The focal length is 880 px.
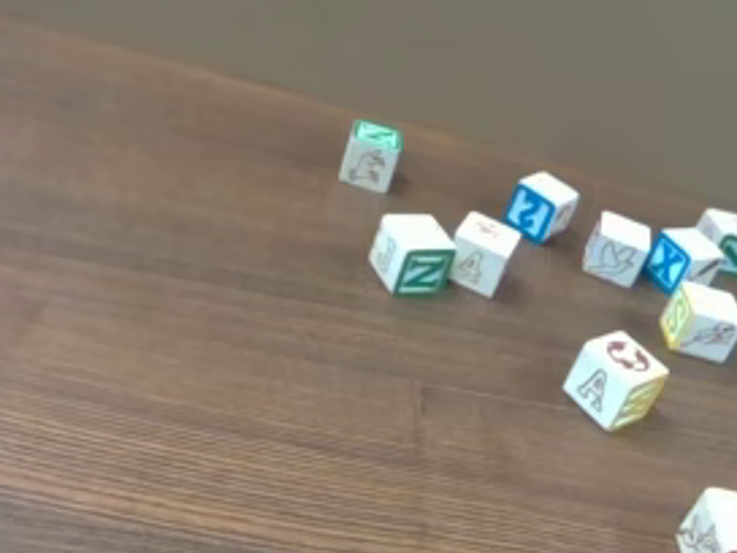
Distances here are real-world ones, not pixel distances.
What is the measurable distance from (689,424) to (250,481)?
216 mm

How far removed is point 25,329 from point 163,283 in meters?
0.066

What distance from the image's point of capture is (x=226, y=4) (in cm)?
58.9

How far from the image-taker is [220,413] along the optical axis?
343mm

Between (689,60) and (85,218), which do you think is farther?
(689,60)

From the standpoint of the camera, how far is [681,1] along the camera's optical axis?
1.907ft

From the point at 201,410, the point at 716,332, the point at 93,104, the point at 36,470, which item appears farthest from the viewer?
the point at 93,104

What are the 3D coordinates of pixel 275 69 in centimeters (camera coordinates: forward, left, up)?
(61.5, 6.5, 14.6)

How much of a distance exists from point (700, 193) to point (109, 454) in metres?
0.500

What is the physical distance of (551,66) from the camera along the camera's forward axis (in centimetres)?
61.0

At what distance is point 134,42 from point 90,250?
25.2 centimetres

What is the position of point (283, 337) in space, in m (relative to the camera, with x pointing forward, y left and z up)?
(0.389, 0.037, -0.026)

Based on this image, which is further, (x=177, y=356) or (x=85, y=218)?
(x=85, y=218)

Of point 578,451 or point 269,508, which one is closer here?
point 269,508

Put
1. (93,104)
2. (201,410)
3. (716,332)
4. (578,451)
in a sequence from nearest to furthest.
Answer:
(201,410), (578,451), (716,332), (93,104)

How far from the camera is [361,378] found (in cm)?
38.2

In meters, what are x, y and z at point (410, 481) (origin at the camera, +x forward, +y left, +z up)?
(0.342, -0.016, -0.078)

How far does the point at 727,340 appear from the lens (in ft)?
1.510

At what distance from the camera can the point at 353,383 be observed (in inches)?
14.88

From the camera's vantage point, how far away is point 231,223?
0.453 meters

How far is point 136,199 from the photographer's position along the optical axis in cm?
44.7

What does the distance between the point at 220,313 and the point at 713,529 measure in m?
0.218

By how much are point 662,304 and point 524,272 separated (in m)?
0.085
